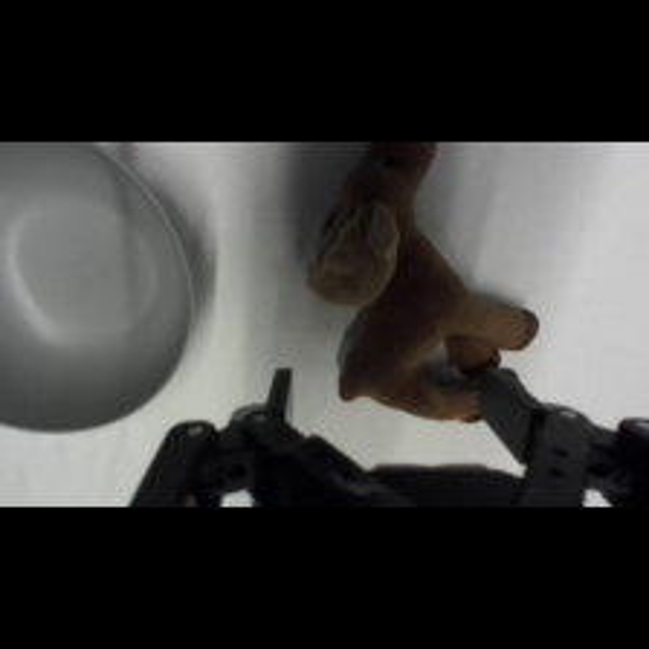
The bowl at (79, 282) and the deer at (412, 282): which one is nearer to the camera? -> the deer
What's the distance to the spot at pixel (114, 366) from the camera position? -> about 24.9 centimeters
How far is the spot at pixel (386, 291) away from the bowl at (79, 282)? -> about 21.0 centimeters
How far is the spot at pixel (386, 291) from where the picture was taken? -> about 21.8 centimeters
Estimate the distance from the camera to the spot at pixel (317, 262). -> about 21.5 centimeters
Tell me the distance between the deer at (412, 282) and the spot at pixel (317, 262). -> about 5.9 centimeters
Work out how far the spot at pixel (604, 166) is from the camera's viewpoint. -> about 24.2 centimeters
